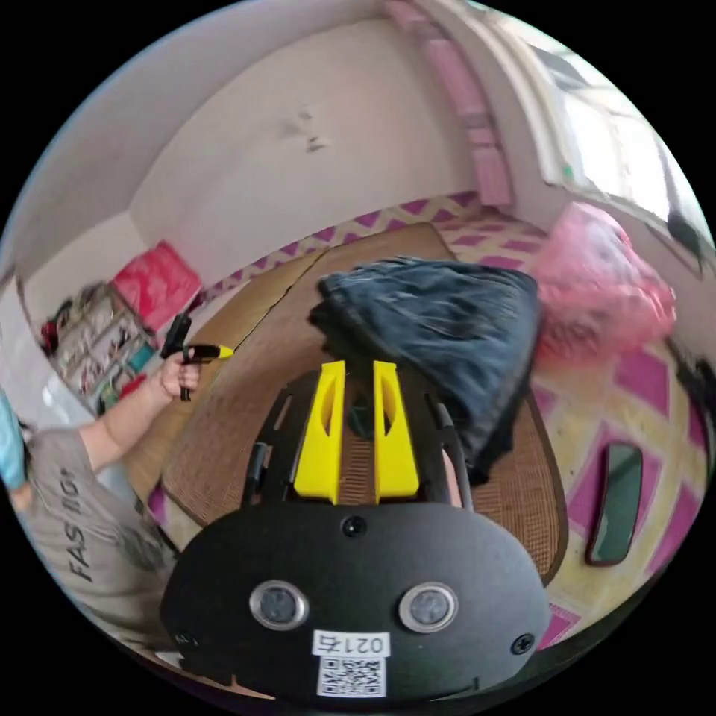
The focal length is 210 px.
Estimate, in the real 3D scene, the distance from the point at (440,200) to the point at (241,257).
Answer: 2.75 metres
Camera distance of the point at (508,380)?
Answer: 0.30 metres
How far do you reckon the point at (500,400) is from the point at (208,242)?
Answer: 3.86 metres
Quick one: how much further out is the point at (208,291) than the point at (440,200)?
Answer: 1.39 metres
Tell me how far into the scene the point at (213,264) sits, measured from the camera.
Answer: 2.70 metres
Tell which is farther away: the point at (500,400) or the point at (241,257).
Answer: the point at (241,257)
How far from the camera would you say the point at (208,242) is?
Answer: 2.41 metres
